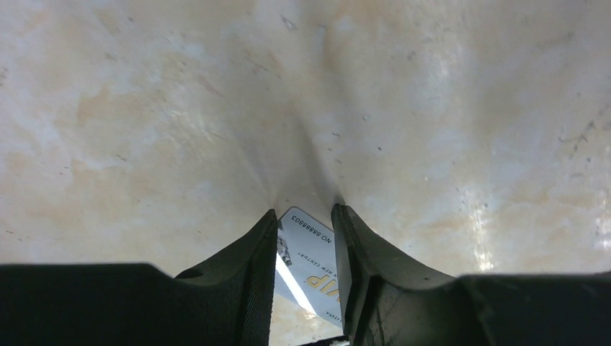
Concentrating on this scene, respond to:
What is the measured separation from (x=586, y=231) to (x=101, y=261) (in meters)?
0.255

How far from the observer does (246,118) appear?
0.129 meters

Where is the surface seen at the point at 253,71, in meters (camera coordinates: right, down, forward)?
(-0.022, -0.039, 0.119)

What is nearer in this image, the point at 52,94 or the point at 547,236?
the point at 52,94

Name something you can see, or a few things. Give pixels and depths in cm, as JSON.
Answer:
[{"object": "card", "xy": [310, 252], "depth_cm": 16.5}]

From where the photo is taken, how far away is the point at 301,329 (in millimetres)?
195

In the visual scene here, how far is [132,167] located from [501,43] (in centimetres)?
16.0

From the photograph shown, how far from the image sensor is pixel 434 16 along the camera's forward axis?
11.0cm

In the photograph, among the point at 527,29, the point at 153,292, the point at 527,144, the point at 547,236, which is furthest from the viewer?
the point at 547,236

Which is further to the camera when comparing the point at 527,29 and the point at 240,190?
the point at 240,190

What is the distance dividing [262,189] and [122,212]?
0.071 metres

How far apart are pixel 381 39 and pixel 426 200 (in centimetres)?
7.7

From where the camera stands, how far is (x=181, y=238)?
0.523 feet

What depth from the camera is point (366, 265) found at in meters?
0.083

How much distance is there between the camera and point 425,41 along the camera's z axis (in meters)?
0.114

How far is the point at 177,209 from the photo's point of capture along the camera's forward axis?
151 mm

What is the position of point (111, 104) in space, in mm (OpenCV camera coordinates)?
(-81, -28, 126)

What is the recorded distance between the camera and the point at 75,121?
12.9 cm
